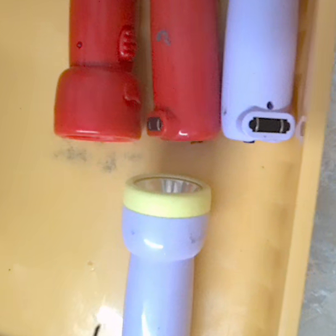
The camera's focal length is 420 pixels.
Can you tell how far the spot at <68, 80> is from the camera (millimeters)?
224mm, roughly.

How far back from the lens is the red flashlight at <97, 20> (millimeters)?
The red flashlight at <97, 20> sits about 221mm away.

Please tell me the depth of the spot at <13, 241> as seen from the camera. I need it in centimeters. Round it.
29cm.

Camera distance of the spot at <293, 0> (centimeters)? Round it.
That's 19cm.

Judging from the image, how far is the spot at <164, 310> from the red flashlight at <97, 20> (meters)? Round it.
It's about 0.14m.

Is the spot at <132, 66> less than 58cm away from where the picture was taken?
yes

